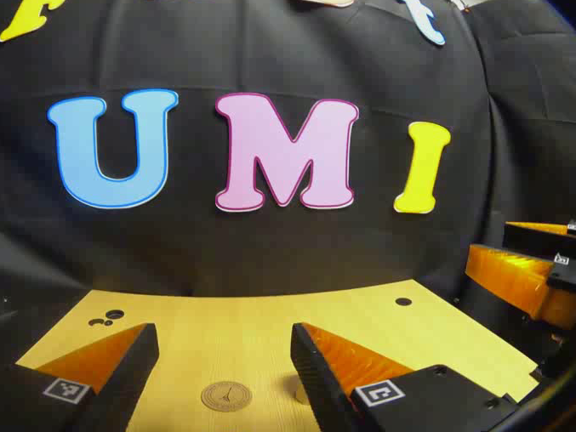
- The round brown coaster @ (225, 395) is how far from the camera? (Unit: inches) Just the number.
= 15.4
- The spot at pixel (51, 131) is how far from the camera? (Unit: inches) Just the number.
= 17.6
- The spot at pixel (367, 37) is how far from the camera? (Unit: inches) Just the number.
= 24.3
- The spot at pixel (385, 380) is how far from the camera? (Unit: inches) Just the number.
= 3.3
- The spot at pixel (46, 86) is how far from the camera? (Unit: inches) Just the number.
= 15.9
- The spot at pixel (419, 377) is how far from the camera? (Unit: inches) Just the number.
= 3.2
